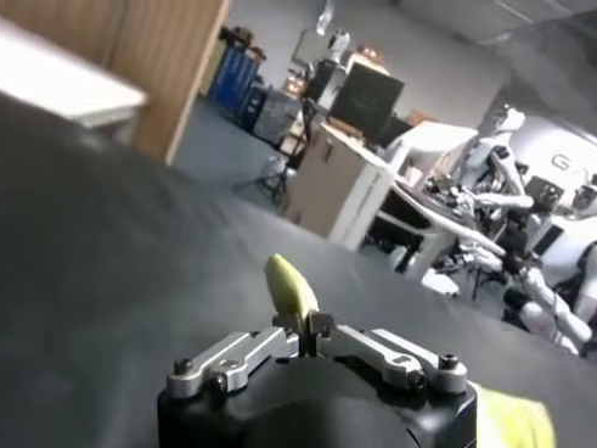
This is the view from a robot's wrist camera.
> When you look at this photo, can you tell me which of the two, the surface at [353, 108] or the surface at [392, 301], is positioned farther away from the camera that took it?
the surface at [353, 108]
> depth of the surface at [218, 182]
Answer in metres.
2.81 m
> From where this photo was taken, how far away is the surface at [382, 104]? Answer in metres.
2.14 m
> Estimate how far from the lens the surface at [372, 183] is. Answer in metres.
1.24 m
